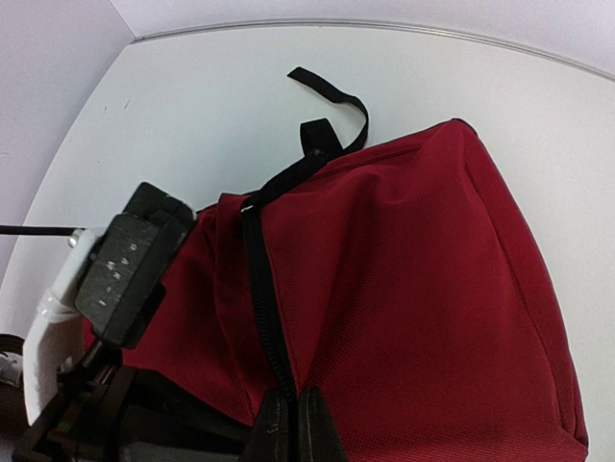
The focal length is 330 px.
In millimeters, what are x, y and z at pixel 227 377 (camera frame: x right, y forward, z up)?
(-46, 190, -91)

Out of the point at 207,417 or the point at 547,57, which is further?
the point at 547,57

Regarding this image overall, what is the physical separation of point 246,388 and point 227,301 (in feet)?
0.178

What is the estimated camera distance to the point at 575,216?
0.290 meters

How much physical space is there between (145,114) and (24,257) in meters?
0.344

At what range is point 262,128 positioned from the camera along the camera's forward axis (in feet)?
1.378

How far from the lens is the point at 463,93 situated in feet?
1.237

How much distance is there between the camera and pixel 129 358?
0.204m

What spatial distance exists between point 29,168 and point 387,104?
657mm

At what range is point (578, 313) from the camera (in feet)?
0.837

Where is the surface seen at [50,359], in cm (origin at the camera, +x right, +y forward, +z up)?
(-8.5, 8.5, -4.3)

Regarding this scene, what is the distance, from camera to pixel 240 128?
429 millimetres

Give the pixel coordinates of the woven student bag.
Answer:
(413, 289)

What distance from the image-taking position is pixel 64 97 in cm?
53.6

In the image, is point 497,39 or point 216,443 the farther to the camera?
point 497,39

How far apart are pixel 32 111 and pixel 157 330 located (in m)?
0.584

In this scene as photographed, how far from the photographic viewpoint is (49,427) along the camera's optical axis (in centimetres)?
7.1

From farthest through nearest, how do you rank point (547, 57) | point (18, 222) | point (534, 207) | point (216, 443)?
1. point (18, 222)
2. point (547, 57)
3. point (534, 207)
4. point (216, 443)
